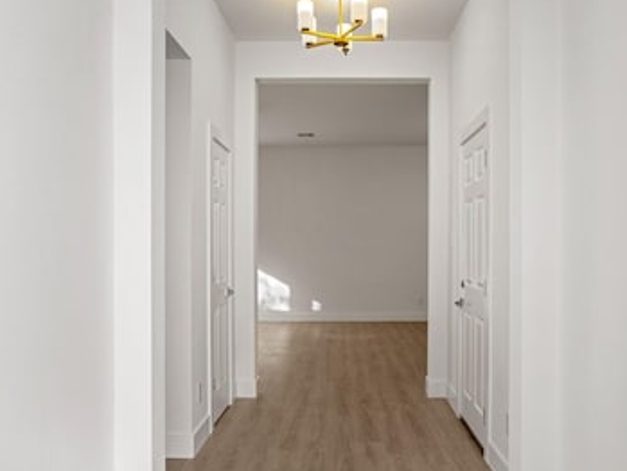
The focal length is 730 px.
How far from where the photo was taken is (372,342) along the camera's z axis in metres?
8.90

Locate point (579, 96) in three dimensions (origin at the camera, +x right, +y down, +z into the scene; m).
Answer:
(0.93, -0.49, 2.47)

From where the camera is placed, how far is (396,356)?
25.7ft

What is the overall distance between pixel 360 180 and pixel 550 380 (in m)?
8.74

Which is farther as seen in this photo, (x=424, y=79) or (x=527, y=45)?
(x=424, y=79)

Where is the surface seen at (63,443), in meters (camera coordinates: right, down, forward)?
(-0.75, 0.63, 2.33)

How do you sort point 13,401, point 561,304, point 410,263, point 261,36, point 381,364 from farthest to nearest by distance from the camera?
point 410,263, point 381,364, point 261,36, point 561,304, point 13,401

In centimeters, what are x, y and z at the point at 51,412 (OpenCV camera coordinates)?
(-76, 51, 223)

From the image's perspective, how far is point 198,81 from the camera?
4374 millimetres

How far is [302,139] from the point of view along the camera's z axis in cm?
1072

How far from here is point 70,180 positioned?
238 cm

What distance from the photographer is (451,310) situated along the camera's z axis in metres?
5.67

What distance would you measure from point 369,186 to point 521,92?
8605 millimetres

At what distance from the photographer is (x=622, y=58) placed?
205cm

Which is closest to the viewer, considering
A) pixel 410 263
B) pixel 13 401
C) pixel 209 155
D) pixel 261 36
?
pixel 13 401

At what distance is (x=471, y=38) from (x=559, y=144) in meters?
2.08

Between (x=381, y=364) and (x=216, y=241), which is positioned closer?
(x=216, y=241)

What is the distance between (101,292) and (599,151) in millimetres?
1760

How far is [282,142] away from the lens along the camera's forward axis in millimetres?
11126

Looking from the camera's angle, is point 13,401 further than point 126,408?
No

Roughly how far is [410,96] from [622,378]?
592 cm

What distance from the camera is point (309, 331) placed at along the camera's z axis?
10032mm

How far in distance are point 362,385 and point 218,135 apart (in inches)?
100.0
